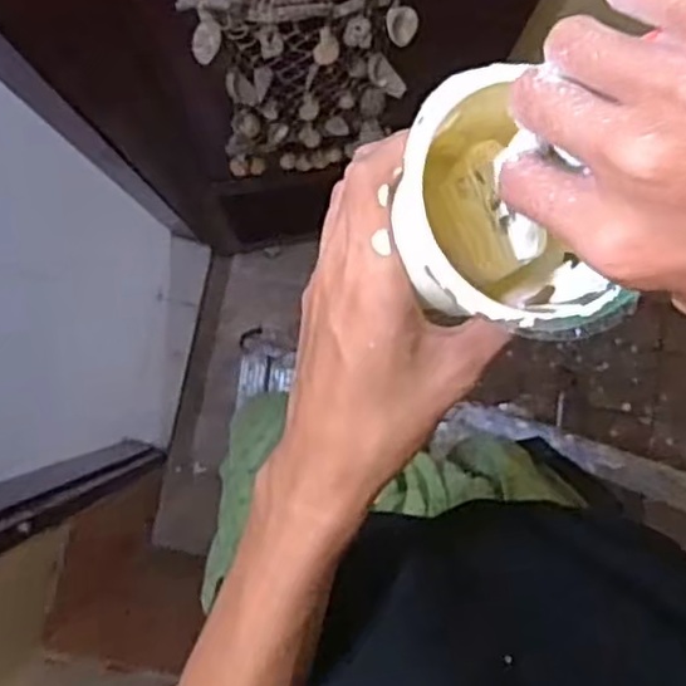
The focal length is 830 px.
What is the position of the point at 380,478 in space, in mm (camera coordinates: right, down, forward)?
(15, 52, 346)

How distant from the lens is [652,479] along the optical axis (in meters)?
0.844

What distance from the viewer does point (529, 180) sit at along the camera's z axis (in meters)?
0.229

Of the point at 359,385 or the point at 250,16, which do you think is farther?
the point at 250,16

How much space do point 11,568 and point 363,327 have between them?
3.975ft

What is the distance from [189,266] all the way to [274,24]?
144.3 cm

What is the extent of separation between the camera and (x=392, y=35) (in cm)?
92.5

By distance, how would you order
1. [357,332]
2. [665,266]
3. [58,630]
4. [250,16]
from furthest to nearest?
1. [58,630]
2. [250,16]
3. [357,332]
4. [665,266]

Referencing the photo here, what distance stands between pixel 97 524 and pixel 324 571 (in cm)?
137.9

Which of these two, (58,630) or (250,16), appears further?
(58,630)

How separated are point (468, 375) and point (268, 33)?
0.684 m

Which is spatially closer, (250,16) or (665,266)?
(665,266)

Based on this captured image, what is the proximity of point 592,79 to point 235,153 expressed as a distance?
118.3 cm

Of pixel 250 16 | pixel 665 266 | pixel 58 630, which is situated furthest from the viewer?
pixel 58 630

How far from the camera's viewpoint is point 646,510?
834 mm

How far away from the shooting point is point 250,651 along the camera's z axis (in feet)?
1.182

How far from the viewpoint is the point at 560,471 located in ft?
2.405

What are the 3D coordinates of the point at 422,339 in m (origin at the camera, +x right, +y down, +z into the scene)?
(0.032, -0.003, 0.335)

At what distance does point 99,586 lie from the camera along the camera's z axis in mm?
1573

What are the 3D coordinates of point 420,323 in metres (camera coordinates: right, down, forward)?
(0.031, -0.009, 0.333)

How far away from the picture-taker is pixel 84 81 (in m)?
1.148

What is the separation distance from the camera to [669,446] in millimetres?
2465

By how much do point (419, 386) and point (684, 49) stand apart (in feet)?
0.587
